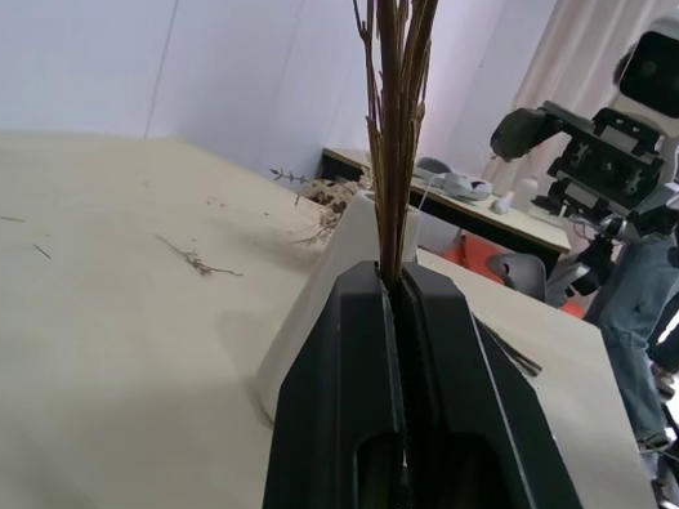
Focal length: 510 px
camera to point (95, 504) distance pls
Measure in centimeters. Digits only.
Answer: 22.6
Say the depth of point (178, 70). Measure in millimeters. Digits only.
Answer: 858
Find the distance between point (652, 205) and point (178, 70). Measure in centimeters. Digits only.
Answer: 77.9
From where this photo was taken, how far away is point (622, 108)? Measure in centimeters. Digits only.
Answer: 28.8
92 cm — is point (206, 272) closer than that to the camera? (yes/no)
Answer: Yes
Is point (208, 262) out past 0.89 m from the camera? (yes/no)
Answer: No
